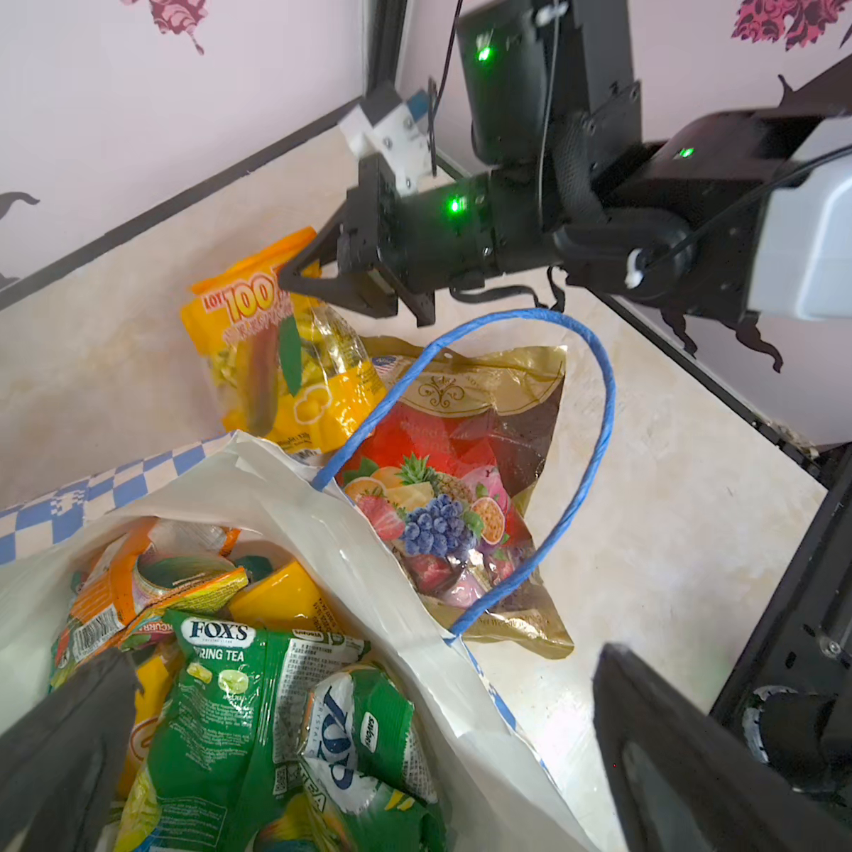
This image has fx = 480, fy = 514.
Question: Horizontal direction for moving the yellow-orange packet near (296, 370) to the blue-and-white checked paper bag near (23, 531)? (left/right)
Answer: Left.

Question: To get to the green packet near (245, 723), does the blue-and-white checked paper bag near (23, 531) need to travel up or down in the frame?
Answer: Down.

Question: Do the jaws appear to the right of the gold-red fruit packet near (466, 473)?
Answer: No.

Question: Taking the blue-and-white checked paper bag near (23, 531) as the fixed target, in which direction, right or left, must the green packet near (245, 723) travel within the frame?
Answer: Left.

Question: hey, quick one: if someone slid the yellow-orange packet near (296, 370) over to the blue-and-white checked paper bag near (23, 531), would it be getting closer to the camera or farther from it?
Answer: Closer.

